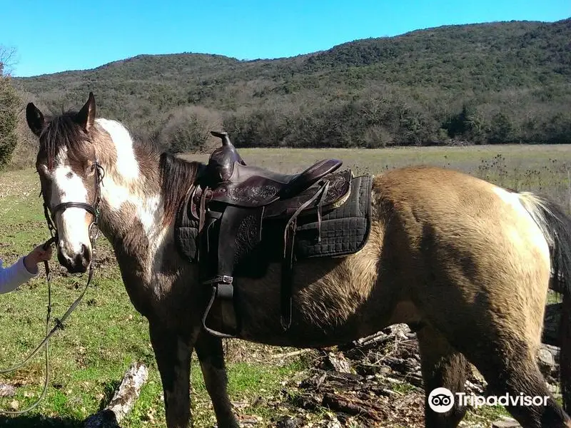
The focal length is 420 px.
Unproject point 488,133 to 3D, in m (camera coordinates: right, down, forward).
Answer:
(13.84, -5.47, 28.44)

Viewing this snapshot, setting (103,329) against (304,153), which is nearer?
(103,329)

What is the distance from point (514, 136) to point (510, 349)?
2884 cm

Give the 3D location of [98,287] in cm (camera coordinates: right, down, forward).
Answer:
(-318, 126, 710)

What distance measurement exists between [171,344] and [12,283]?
1197mm

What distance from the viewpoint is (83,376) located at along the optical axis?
4227mm

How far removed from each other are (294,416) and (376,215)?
211 centimetres

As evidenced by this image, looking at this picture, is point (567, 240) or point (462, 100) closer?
point (567, 240)

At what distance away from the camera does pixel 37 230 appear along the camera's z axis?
11.5 m

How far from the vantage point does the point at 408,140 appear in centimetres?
3031

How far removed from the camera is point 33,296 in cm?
682

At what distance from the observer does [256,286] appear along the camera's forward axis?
2371 mm

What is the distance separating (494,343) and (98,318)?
17.5 ft

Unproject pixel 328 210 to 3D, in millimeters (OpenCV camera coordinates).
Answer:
(239, -22, 2307)

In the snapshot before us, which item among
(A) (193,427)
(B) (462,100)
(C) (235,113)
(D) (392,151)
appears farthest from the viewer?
(C) (235,113)

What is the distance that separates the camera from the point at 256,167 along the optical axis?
9.23 ft

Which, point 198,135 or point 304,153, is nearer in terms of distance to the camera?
point 198,135

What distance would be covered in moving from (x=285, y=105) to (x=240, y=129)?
27.4ft

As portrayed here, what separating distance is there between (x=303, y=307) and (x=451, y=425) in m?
1.36

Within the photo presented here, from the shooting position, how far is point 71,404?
369 cm

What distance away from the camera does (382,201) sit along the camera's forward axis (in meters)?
2.26

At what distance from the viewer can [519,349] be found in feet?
6.46

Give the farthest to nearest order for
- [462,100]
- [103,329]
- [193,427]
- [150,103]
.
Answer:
[150,103]
[462,100]
[103,329]
[193,427]
